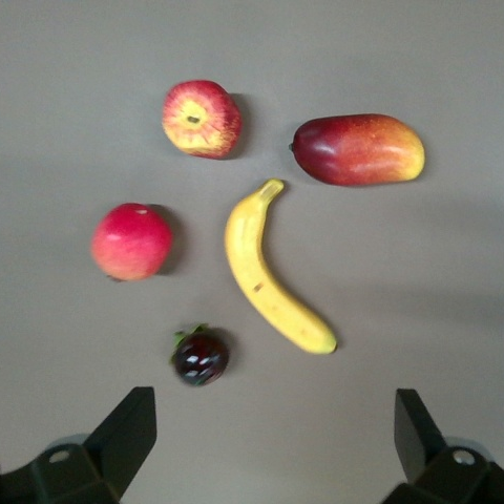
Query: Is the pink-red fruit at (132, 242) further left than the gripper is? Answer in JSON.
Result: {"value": true}
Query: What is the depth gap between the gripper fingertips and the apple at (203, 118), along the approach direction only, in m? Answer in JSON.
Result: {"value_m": 0.216}
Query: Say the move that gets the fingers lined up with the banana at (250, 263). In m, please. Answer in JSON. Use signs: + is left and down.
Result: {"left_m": 0.041, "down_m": -0.033}
